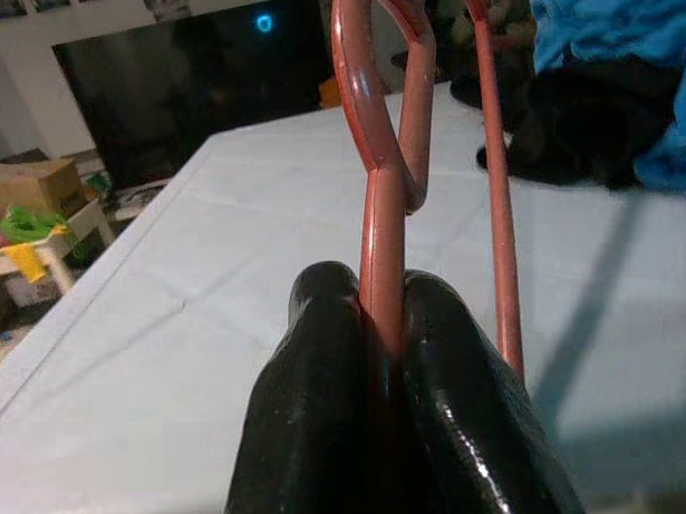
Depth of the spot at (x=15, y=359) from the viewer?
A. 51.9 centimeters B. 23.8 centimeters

B. 23.8 centimeters

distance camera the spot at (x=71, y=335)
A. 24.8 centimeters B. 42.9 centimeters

A. 24.8 centimeters

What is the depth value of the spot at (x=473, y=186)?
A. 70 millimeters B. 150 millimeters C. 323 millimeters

C. 323 millimeters

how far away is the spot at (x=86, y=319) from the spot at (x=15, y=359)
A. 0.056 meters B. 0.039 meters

B. 0.039 meters

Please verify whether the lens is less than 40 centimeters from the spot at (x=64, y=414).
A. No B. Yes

B. Yes

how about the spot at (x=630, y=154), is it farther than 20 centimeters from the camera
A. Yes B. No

A. Yes

